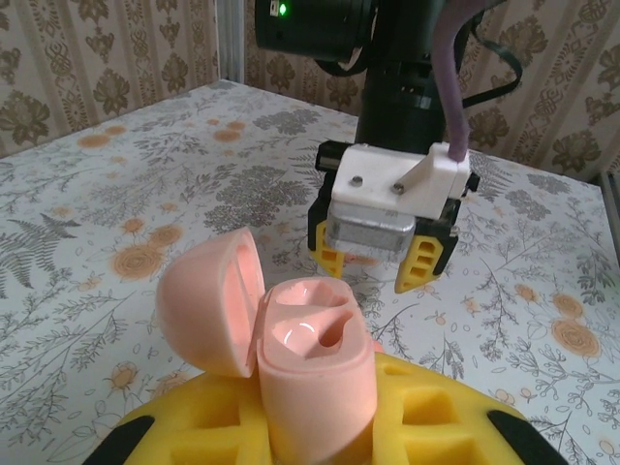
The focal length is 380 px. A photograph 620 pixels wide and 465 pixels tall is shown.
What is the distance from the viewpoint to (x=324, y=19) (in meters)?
0.207

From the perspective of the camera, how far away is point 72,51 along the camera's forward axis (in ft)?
1.736

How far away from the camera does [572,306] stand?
36.0 cm

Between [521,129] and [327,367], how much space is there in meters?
0.698

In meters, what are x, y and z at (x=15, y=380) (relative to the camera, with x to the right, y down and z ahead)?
(-0.200, 0.099, 0.252)

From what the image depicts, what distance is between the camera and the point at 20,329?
281 mm

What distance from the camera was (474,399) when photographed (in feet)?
0.213

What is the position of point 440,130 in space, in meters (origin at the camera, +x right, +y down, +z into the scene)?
(0.078, -0.063, 0.232)

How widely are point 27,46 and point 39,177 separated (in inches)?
7.25

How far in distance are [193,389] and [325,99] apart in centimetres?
76.4

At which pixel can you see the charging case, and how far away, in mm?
(312, 363), 58 mm

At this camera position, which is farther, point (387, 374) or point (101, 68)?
point (101, 68)

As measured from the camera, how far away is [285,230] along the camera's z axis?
40.8 centimetres

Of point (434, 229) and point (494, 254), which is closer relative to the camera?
point (434, 229)

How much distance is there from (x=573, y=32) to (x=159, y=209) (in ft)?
2.004

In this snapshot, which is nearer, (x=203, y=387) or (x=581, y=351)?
(x=203, y=387)

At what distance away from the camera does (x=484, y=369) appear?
296 mm

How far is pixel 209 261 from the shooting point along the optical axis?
2.56 inches
